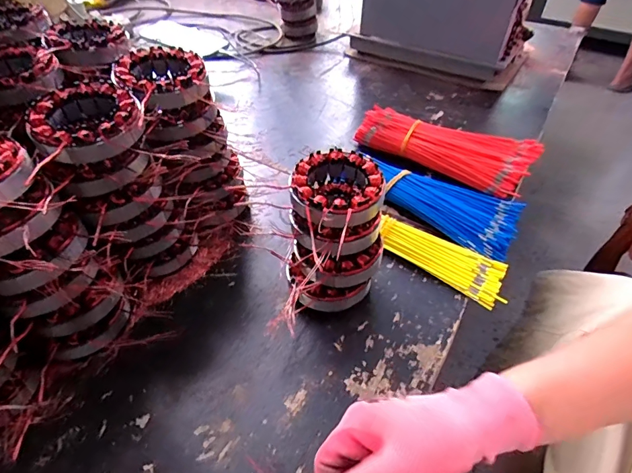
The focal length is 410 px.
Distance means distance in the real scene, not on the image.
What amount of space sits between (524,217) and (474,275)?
37.47 inches

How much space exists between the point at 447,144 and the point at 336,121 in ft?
0.695

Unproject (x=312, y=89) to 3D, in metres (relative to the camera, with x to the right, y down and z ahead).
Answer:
(-0.006, -0.285, 0.793)

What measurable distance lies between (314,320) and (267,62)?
2.162 ft

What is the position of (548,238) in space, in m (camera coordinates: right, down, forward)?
(0.699, 0.007, 1.228)

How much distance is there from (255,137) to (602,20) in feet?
7.147

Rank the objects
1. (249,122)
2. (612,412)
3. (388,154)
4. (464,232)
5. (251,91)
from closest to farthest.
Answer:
1. (612,412)
2. (464,232)
3. (388,154)
4. (249,122)
5. (251,91)

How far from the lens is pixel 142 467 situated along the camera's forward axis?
0.319 m

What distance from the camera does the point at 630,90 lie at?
195.4 centimetres

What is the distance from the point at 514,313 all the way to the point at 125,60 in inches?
40.96

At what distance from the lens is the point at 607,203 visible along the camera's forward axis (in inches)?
58.00

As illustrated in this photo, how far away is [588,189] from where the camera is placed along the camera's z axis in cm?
152.5

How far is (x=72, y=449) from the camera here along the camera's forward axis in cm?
33.0

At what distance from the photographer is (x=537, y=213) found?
4.139ft

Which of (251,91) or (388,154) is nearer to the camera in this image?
(388,154)

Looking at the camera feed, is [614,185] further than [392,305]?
Yes

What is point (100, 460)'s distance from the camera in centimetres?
32.4

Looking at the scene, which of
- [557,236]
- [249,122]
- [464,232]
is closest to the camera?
[464,232]

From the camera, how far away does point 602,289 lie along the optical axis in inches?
19.15

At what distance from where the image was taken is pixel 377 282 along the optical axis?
451 mm

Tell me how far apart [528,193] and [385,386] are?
53.93 inches

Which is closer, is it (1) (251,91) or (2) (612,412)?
(2) (612,412)

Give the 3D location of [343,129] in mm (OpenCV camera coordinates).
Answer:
(45, -179, 683)
